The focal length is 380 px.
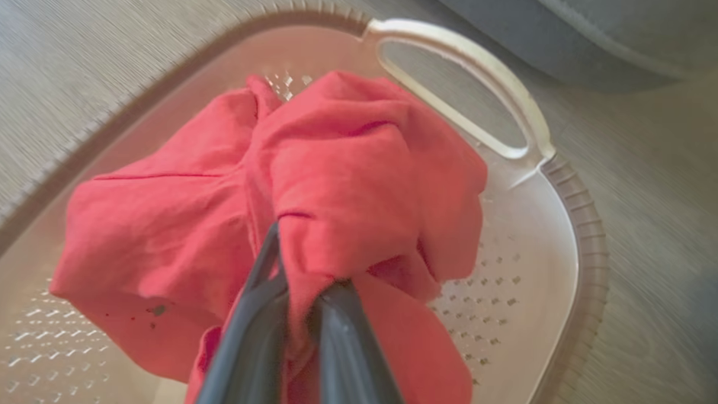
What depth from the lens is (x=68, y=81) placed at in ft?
1.042

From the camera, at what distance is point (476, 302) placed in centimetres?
25.0

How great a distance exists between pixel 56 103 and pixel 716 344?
0.645 m

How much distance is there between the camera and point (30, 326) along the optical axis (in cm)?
17.4

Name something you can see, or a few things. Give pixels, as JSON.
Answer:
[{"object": "red clothing", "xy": [360, 174]}]

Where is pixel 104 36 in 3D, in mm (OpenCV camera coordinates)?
(-253, -165, 335)

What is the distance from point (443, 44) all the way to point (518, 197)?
9.4 cm

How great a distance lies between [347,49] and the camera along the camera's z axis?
19.7cm

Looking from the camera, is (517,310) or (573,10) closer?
(517,310)

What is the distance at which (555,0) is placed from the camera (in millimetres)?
255

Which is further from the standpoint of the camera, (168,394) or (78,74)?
(78,74)

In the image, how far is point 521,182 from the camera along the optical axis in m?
0.204

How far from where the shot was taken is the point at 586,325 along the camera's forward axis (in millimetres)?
184

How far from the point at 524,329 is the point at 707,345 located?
282mm

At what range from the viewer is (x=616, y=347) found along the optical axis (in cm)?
35.0

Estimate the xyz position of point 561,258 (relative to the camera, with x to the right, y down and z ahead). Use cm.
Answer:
(10.0, 2.8, 20.1)

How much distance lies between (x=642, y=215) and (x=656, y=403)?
167 millimetres

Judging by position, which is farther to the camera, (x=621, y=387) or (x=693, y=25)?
(x=621, y=387)
